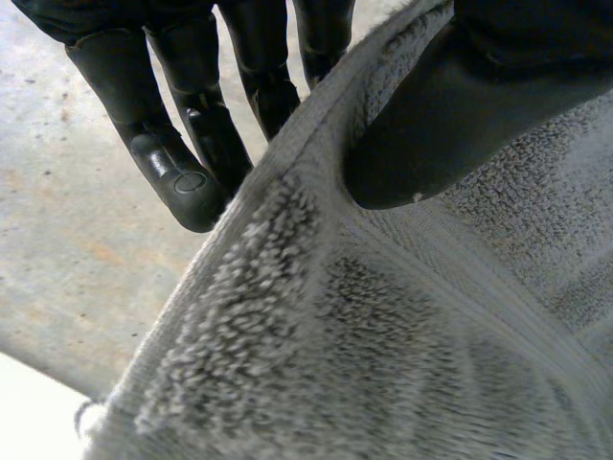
Q: So how far away from us is the surface at (66,87) in this picture?
A: 26.6in
Q: what depth is the surface at (103,219) at
A: 26.2in
Q: At what distance from the camera does the surface at (135,188) appear?
A: 26.6in
Q: Taking depth into account, what's the distance between the surface at (66,87) and the surface at (21,87)?
A: 3.0in
Q: From the surface at (89,284), how far is the surface at (89,212)?
A: 5.0in
Q: What's the depth to the surface at (89,212)?
A: 26.2in
Q: What's the camera depth reading for the surface at (89,284)?
A: 25.8in
